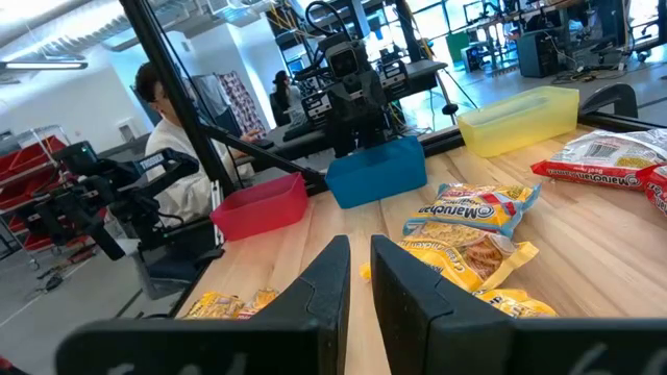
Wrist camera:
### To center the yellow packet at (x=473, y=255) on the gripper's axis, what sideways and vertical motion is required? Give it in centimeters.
It's 12.4 centimeters to the right and 11.4 centimeters down.

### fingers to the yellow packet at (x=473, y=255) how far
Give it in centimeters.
24.8 centimeters, roughly.

